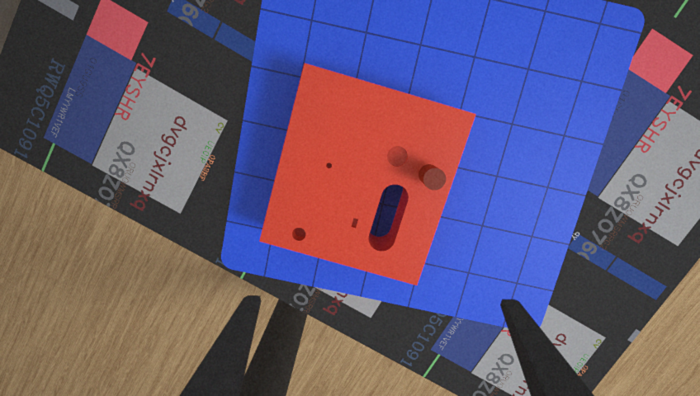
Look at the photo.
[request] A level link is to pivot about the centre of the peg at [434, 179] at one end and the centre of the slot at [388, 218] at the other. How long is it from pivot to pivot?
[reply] 55 millimetres
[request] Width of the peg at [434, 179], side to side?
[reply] 19 millimetres
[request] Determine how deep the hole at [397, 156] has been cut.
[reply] 3 millimetres
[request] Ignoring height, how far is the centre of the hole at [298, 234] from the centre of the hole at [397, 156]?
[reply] 117 millimetres
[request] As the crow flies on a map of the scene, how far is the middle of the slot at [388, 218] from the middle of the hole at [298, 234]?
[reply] 85 millimetres
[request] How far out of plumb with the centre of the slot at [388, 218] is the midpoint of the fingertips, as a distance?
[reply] 34 millimetres
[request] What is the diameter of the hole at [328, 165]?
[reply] 5 millimetres
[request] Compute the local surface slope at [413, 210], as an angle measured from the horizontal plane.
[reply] 0°
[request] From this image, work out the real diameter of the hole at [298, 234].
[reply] 13 millimetres
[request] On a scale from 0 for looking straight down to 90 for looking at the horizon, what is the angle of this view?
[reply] 11°
